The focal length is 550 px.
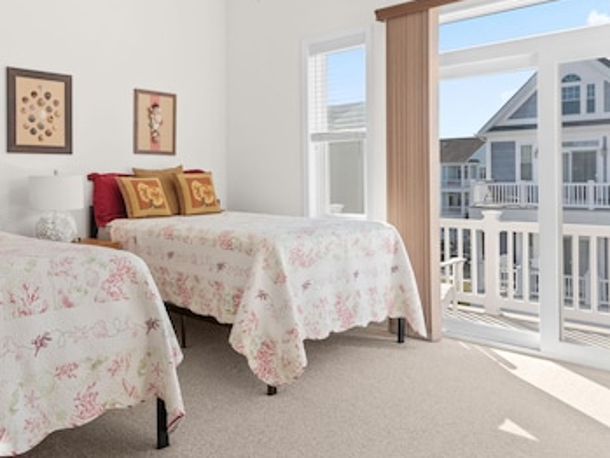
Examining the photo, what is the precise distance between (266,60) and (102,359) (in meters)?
3.43

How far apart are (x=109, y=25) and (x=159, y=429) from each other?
326cm

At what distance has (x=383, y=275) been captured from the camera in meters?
3.60

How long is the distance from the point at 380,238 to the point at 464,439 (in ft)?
4.38

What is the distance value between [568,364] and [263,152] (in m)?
2.68

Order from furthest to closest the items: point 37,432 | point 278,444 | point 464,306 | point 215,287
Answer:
1. point 464,306
2. point 215,287
3. point 278,444
4. point 37,432

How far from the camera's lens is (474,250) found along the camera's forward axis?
4577 millimetres

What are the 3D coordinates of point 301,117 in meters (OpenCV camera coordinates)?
(-0.04, -0.93, 4.59)

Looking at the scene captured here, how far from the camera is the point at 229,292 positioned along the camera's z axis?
301 centimetres

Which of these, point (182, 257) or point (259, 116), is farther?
point (259, 116)

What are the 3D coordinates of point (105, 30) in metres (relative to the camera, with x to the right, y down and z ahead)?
(-1.59, -1.59, 4.10)

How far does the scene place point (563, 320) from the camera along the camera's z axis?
368 centimetres

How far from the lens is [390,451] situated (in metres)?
2.32

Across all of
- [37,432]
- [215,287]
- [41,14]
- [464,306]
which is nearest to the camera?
[37,432]

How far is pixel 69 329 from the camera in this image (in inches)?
73.4

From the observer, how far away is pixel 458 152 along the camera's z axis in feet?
13.4

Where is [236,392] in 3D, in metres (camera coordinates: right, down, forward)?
(-0.36, 0.81, 2.82)

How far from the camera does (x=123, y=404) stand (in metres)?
2.04

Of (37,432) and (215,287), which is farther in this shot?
(215,287)

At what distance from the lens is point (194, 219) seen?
379 centimetres

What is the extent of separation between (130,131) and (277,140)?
1.26 metres

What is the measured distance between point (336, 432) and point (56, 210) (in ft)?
7.57

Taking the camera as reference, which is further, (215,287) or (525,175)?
(525,175)
